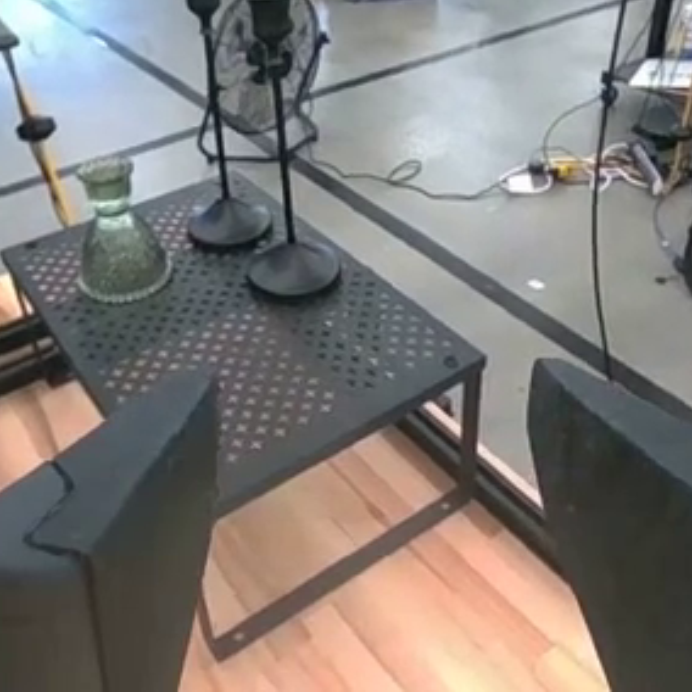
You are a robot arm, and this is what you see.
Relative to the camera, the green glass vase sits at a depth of 55 centimeters.
